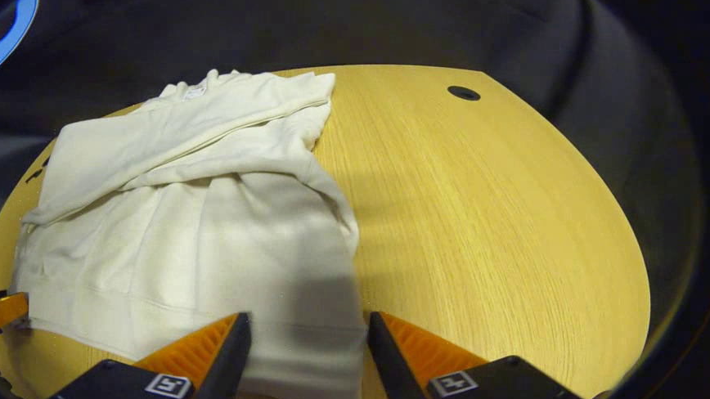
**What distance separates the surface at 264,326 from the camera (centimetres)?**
13.1

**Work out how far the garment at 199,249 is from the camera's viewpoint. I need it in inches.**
6.3

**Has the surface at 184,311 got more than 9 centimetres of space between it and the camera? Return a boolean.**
True

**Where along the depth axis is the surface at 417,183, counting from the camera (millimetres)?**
238

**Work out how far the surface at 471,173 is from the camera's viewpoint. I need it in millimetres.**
249

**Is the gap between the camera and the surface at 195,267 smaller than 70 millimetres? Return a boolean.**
False

